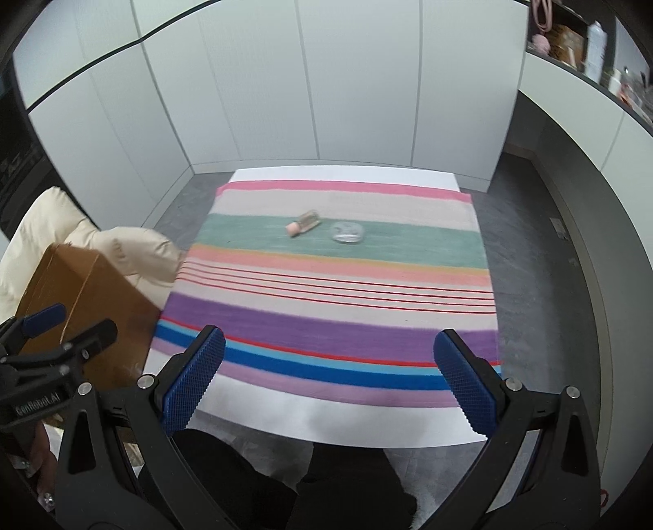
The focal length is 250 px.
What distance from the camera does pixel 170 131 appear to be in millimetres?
1182

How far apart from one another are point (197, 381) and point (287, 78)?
1.183 meters

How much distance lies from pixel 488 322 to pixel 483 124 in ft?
3.211

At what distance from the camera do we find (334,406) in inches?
11.03

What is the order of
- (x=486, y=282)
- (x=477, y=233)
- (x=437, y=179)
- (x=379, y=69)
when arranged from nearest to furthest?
(x=486, y=282), (x=477, y=233), (x=437, y=179), (x=379, y=69)

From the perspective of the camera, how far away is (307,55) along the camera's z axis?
79.2cm

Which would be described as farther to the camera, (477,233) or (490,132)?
(490,132)

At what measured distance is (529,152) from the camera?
1.266 meters

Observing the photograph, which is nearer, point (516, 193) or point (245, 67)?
point (245, 67)

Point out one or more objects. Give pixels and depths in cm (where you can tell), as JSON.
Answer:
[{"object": "cream cushioned seat", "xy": [53, 220]}, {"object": "small clear round case", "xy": [347, 232]}, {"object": "open brown cardboard box", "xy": [89, 301]}, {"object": "striped cloth", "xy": [326, 326], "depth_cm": 34.7}, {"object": "pink cap", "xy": [293, 229], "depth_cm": 43.7}]

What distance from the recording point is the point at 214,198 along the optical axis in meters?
1.299

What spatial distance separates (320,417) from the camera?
273 millimetres

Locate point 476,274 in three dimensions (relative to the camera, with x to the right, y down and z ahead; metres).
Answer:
(0.249, 0.028, 0.367)

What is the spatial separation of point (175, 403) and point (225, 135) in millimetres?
1463

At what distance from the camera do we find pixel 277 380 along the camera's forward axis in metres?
0.305

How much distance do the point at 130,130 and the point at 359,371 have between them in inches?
58.32

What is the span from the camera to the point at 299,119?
1.071 metres

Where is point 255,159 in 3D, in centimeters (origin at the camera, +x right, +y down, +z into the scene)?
(-41.0, -56.4, 132.2)
